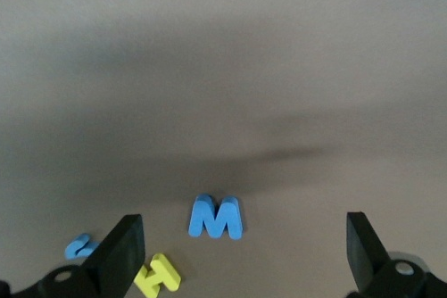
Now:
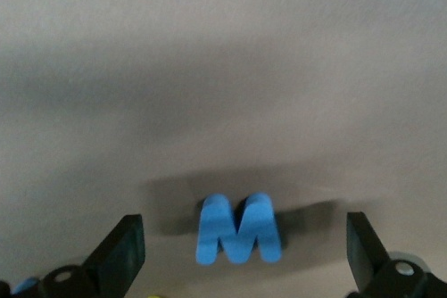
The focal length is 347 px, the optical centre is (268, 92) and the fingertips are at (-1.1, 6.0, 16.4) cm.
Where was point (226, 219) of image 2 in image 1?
[208, 211]
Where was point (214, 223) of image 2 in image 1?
[201, 212]
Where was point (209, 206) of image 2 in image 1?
[199, 201]
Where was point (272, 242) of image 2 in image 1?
[236, 227]
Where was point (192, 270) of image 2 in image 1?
[185, 238]
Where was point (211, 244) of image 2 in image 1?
[198, 224]
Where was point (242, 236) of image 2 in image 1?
[217, 222]
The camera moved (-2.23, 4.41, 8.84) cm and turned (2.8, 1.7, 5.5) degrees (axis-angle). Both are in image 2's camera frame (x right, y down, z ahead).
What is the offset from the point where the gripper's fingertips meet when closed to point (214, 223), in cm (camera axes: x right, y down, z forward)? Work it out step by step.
Same point in image 1: (201, 212)
Lens distortion: small
Without the rotation = (201, 212) rotated by (-2.8, -1.7, -5.5) degrees = (202, 239)
Shift in y = 239 - 223 = 16 px
Pixels from centre = 239 - 92 = 147 px
Depth = (focal length × move down - pixels from centre × move ahead) / shift = (347 × 4.41 - 147 × 8.84) / 16 = (1530.27 - 1299.48) / 16 = 230.79 / 16 = 14.4 cm
Right of the camera = (x - centre x) × depth / focal length = (214 - 268) × 14.4 / 347 = -2.2 cm
Down from the camera = (y - centre y) × depth / focal length = (223 - 92) × 14.4 / 347 = 5.4 cm
Offset = (right, down, depth) - fingertips = (-2.2, 5.4, 14.4) - (-1.1, 6.0, 16.4) = (-1.1, -0.6, -2.0) cm
Would the fingertips close on that exact spot? yes
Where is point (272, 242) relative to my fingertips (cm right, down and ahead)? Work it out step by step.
Same point in image 1: (236, 227)
Lens distortion: small
Without the rotation = (236, 227) rotated by (-2.8, -1.7, -5.5) degrees = (239, 250)
Shift in x = 239 - 272 = -33 px
Pixels from centre = 239 - 268 = -29 px
Depth = (focal length × move right - pixels from centre × move ahead) / shift = (347 × (-2.23) - (-29) × 8.84) / (-33) = (-773.81 - (-256.36)) / (-33) = -517.45 / (-33) = 15.7 cm
Right of the camera = (x - centre x) × depth / focal length = (272 - 268) × 15.7 / 347 = 0.2 cm
Down from the camera = (y - centre y) × depth / focal length = (242 - 92) × 15.7 / 347 = 6.8 cm
Offset = (right, down, depth) - fingertips = (0.2, 6.8, 15.7) - (-1.1, 6.0, 16.4) = (1.3, 0.8, -0.7) cm
Would the fingertips close on that exact spot? yes
